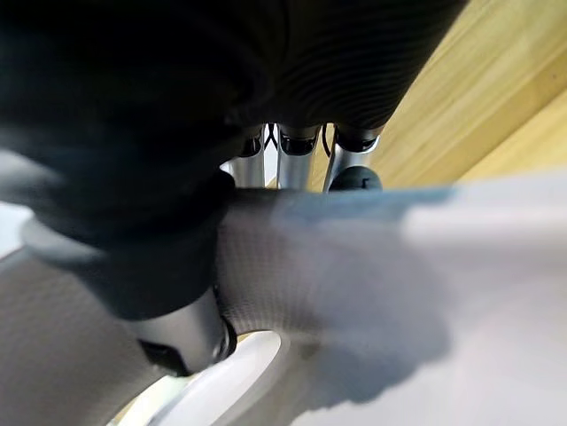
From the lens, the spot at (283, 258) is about 3 inches away.
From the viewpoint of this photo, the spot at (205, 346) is 3 inches away.
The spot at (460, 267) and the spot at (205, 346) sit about 3 inches from each other.
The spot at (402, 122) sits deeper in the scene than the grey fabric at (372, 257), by 3 inches.
